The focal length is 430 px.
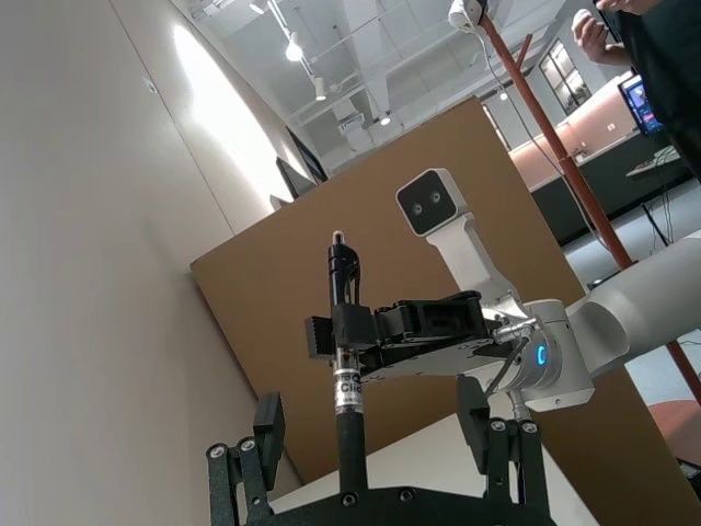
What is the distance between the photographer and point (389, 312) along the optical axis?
203 millimetres

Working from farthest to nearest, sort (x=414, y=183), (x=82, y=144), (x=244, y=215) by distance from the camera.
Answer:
(x=244, y=215) > (x=82, y=144) > (x=414, y=183)

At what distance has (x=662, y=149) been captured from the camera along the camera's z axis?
9.127ft

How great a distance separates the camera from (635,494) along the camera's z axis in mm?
692

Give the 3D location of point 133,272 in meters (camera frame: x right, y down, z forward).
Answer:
(-0.384, 0.028, 0.751)

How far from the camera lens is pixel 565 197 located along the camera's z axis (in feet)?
8.953

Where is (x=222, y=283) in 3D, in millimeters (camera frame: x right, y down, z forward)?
(-251, 52, 837)

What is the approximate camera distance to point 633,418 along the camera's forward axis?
693mm

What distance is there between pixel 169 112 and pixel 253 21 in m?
1.975

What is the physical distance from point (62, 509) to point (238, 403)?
428 millimetres

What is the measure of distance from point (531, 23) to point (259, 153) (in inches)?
143.21

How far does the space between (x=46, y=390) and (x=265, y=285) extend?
0.386m

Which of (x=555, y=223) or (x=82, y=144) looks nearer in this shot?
(x=82, y=144)

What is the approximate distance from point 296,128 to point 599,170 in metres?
2.630

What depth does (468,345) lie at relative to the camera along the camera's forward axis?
0.231 m

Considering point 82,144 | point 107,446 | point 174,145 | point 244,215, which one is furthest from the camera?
point 244,215

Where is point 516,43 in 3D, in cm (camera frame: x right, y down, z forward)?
(172.6, -223.9, 449.8)

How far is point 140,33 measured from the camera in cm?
138.3

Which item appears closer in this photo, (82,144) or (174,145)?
(82,144)

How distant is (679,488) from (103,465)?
0.847 m

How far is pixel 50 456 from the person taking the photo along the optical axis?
46.4 cm

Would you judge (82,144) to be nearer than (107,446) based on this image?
No

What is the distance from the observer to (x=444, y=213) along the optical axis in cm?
33.6
